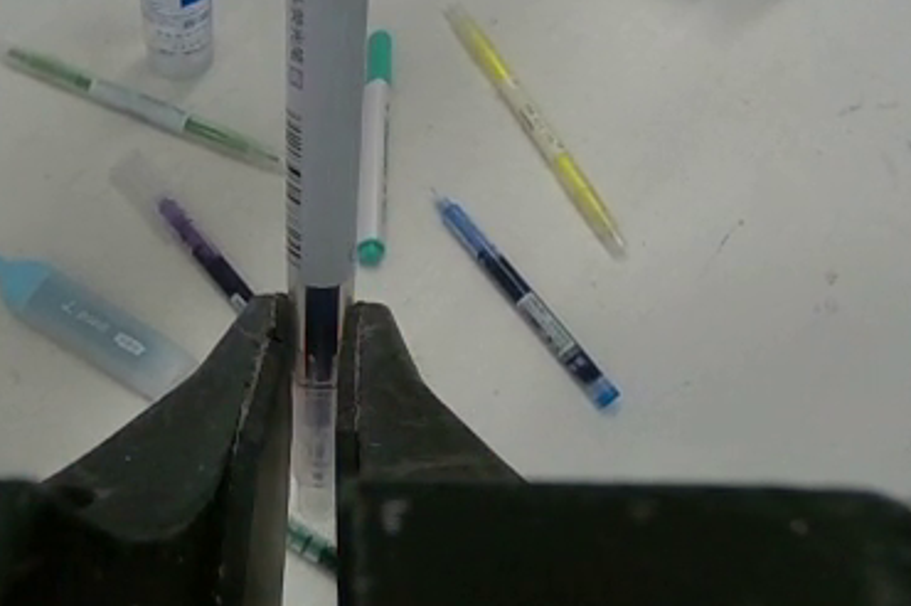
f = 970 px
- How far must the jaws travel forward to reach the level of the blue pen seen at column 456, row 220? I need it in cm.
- approx. 19.5 cm
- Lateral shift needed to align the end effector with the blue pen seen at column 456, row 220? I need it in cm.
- 4.9 cm right
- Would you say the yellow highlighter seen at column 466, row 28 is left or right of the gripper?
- right
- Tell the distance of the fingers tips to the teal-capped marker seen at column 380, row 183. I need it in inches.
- approx. 11.7 in
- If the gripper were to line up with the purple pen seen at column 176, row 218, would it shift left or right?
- left
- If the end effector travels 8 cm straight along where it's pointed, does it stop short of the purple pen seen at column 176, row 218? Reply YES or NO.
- YES
